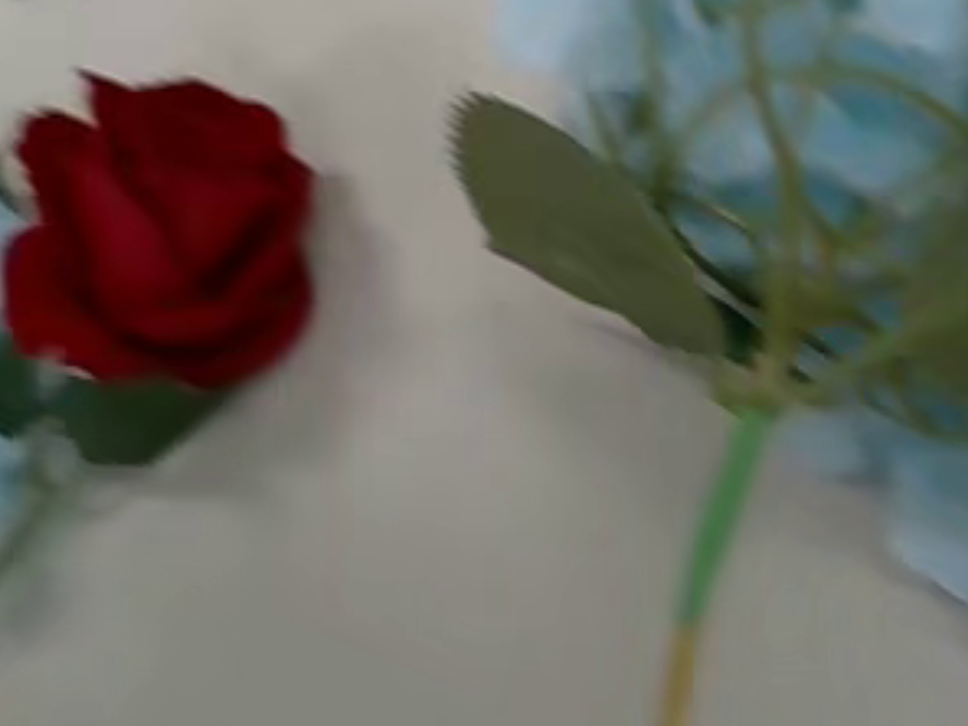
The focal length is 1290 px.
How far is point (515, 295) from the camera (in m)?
0.317
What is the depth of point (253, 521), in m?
0.360
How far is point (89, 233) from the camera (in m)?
0.331
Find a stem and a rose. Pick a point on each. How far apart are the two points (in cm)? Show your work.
Stem: at (743, 446), depth ~ 25.9 cm
Rose: at (188, 227), depth ~ 32.4 cm
Offset across the image ~ 13.4 cm
Depth offset = 32.4 - 25.9 = 6.5 cm
Straight-line distance = sqrt(offset across the image**2 + depth offset**2) = sqrt(13.4**2 + 6.5**2) = 14.9 cm
